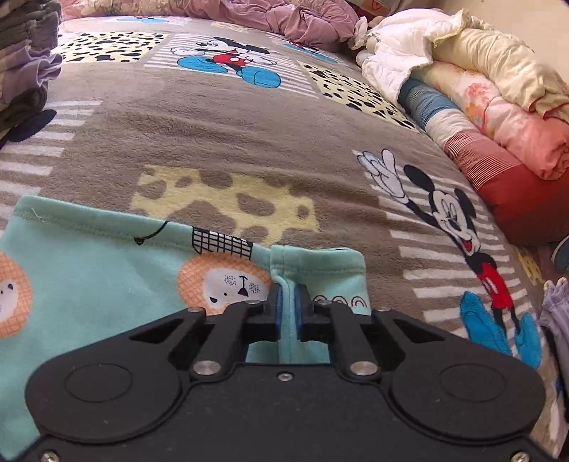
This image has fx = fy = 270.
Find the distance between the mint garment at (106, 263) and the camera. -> Approximately 11.8 cm
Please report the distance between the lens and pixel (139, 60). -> Approximately 31.6 cm
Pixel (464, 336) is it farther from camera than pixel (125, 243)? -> Yes
